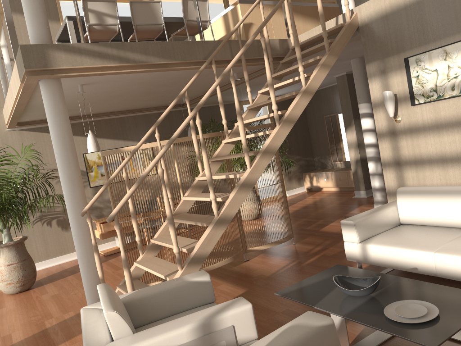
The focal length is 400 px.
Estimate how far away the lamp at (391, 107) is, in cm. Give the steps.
Edges: (387, 90), (395, 122)
Physical size ≈ 34.4 cm
Size in pixels = √((395 − 387)² + (122 − 90)²) = 33 px
Distance from the camera = focal length × physical size / size in pixels = 400 × 34.4 / 33 = 417.0 cm
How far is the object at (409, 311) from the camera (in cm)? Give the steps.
Edges: (394, 310), (427, 310)
Physical size ≈ 19.3 cm
Size in pixels = 427 − 394 = 33 px
Distance from the camera = focal length × physical size / size in pixels = 400 × 19.3 / 33 = 233.9 cm
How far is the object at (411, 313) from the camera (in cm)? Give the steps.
Edges: (383, 311), (438, 311)
Physical size ≈ 32.0 cm
Size in pixels = 438 − 383 = 55 px
Distance from the camera = focal length × physical size / size in pixels = 400 × 32.0 / 55 = 232.7 cm
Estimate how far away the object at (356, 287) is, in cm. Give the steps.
Edges: (333, 281), (379, 282)
Physical size ≈ 30.8 cm
Size in pixels = √((379 − 333)² + (282 − 281)²) = 46 px
Distance from the camera = focal length × physical size / size in pixels = 400 × 30.8 / 46 = 267.8 cm
